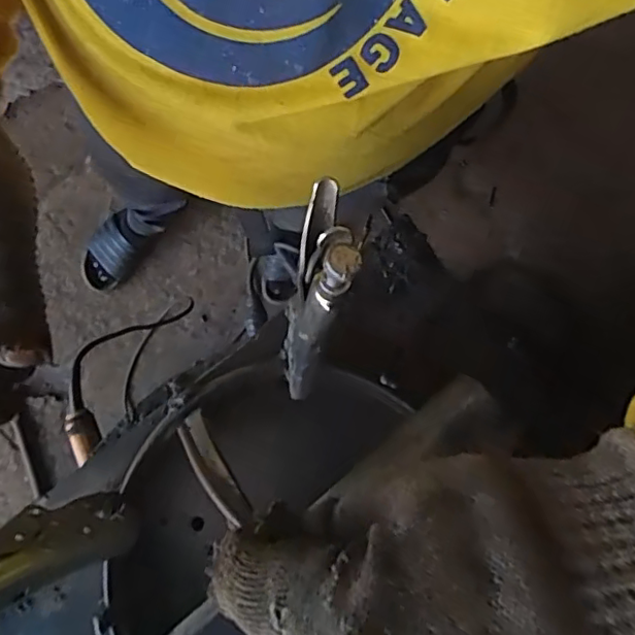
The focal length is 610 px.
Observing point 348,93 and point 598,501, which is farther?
point 348,93

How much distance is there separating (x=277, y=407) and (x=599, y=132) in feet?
3.641

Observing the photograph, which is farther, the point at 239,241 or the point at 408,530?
the point at 239,241

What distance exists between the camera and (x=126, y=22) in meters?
0.220

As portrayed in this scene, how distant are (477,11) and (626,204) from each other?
1179 millimetres

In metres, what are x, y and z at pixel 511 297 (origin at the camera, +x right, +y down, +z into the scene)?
(0.383, -0.055, 1.282)

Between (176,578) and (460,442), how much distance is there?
7.34 inches

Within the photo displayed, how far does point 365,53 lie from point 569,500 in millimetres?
162

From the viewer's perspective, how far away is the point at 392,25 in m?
0.216

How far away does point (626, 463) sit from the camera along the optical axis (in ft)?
0.622

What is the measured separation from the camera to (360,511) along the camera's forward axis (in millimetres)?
217

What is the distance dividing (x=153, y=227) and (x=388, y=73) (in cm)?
95.2

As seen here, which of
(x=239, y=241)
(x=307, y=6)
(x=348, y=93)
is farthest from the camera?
(x=239, y=241)

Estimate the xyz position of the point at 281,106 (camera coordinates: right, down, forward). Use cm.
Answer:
(-1.5, -8.6, 23.4)

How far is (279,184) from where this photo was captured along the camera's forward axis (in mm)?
304

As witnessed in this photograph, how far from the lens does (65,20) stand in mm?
240

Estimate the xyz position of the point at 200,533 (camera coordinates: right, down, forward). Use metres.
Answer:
(-0.074, 0.127, 0.396)

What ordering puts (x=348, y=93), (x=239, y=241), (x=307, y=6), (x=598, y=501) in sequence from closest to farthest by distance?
1. (x=598, y=501)
2. (x=307, y=6)
3. (x=348, y=93)
4. (x=239, y=241)

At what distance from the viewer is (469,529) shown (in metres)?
0.187

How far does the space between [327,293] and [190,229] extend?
1047mm

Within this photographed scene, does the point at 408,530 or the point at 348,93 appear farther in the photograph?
the point at 348,93

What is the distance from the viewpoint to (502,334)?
127.4 cm

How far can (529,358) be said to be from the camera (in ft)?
4.114
